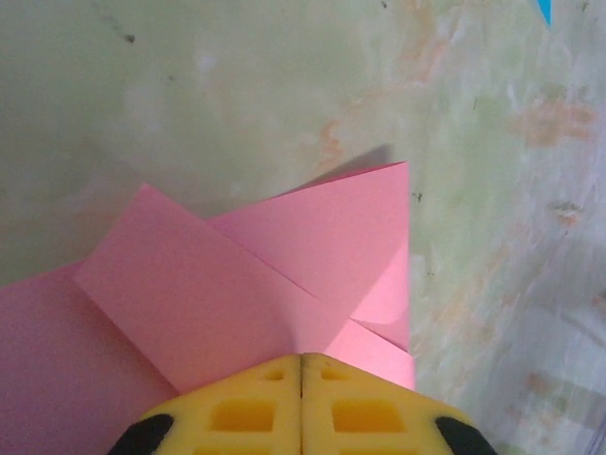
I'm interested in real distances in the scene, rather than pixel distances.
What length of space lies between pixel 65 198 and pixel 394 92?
3.27 inches

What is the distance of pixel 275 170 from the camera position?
0.083m

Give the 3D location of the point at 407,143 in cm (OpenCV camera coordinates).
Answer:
(3.0, -2.4, 11.5)

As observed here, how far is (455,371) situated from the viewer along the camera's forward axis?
0.165 meters

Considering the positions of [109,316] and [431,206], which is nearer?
[109,316]

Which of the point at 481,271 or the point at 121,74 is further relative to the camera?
the point at 481,271

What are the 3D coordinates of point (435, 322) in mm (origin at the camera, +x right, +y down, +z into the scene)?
(47, 34, 146)

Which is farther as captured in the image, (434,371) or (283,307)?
(434,371)

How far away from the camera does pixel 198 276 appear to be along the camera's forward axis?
2.88 inches

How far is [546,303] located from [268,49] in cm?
24.2

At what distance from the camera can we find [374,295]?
0.367ft

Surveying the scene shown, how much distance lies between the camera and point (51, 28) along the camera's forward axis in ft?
0.173

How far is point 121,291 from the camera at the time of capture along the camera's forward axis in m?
0.064

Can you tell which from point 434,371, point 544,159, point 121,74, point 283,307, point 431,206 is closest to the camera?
point 121,74

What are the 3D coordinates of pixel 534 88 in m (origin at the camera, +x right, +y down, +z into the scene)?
(0.101, -0.061, 0.177)

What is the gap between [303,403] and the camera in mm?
69

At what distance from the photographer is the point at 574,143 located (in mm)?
237

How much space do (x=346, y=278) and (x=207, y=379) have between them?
0.136 feet

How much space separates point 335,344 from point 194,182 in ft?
0.184

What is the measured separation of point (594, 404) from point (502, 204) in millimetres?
412

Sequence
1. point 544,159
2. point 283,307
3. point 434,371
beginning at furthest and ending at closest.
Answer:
point 544,159 → point 434,371 → point 283,307

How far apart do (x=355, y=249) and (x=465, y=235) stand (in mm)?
68

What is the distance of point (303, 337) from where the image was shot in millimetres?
94
